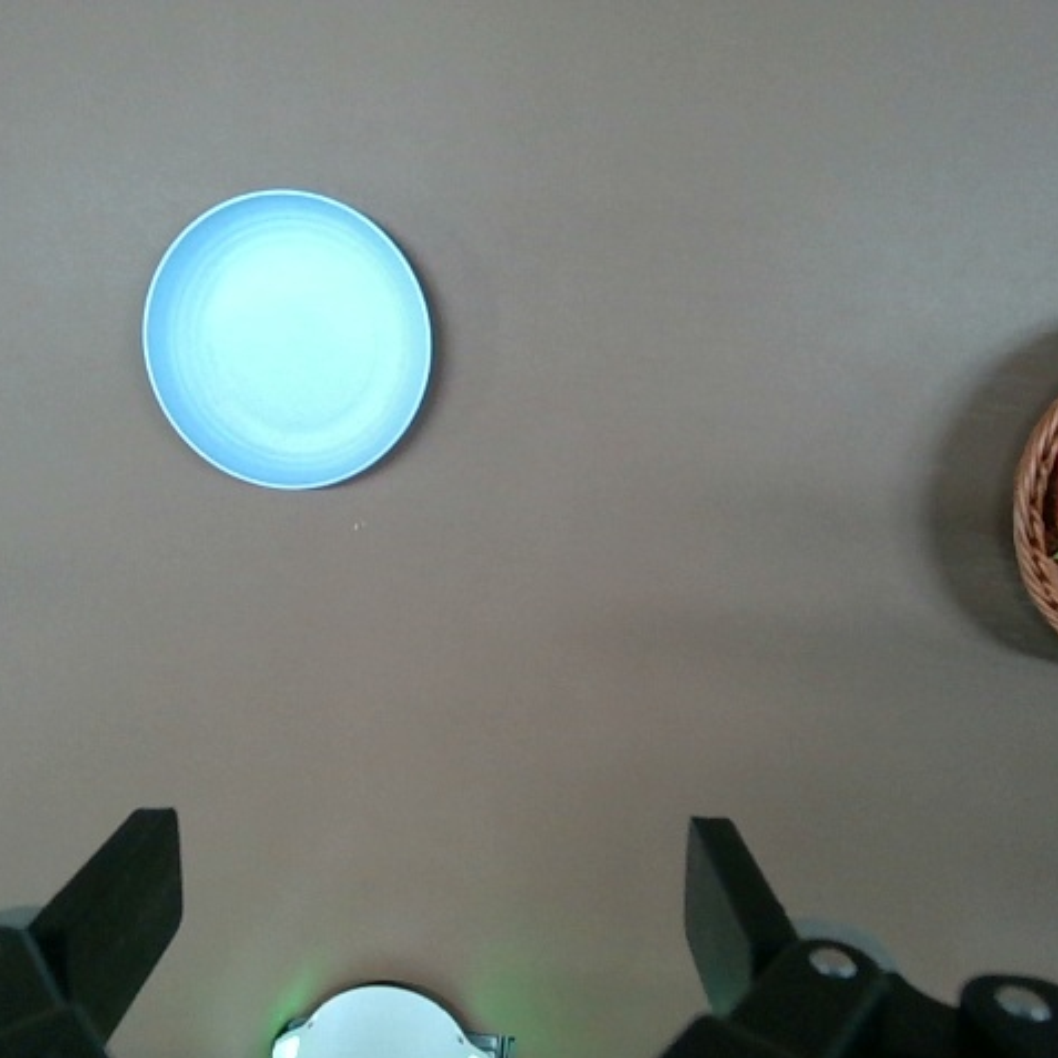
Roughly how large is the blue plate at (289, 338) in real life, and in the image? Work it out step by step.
Physical size ≈ 19.9 cm
Opposite edges: (288, 191), (288, 489)
Size in pixels = 489 - 191 = 298 px
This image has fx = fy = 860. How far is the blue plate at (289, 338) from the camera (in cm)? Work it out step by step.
Depth = focal length × physical size / size in pixels = 860 × 19.9 / 298 = 57.4 cm
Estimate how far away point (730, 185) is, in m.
0.57
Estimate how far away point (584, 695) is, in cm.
65.3
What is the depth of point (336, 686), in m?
0.66
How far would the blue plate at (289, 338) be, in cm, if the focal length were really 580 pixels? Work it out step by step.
Depth = focal length × physical size / size in pixels = 580 × 19.9 / 298 = 38.7 cm
